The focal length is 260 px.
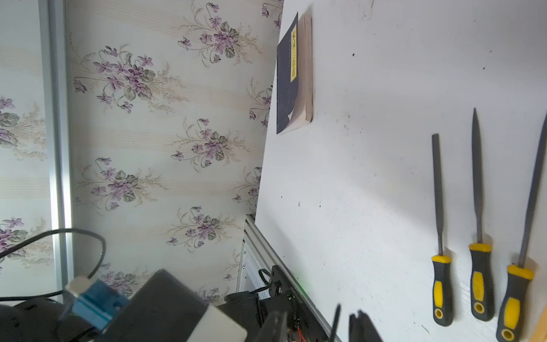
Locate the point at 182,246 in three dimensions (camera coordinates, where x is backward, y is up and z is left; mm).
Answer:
(-723, -184, 229)

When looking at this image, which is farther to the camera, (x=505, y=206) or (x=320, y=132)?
(x=320, y=132)

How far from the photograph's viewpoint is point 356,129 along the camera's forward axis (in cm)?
36.2

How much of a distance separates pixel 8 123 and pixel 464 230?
28.72 inches

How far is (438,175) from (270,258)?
0.440 meters

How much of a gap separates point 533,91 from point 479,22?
8.1cm

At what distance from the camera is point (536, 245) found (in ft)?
0.577

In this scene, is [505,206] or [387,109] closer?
[505,206]

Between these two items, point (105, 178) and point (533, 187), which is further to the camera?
point (105, 178)

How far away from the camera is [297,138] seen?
0.511m

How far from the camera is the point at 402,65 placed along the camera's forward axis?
0.297m

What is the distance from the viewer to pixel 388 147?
31.0 centimetres

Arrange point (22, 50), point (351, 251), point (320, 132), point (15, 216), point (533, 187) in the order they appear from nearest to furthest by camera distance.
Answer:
point (533, 187)
point (351, 251)
point (320, 132)
point (22, 50)
point (15, 216)

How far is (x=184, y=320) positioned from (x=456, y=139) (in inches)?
10.33

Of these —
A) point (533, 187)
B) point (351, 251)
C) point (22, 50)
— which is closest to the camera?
point (533, 187)

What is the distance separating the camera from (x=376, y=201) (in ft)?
1.067

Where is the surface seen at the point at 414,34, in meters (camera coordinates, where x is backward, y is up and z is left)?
(-0.283, 0.145, -0.162)

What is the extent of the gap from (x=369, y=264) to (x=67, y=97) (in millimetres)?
583

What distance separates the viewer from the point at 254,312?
0.464 m

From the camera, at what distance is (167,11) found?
1.895 ft

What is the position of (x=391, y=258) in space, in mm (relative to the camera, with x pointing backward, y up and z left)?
(-299, -99, -144)

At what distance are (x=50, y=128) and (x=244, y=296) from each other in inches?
17.73

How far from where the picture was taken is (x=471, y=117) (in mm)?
223
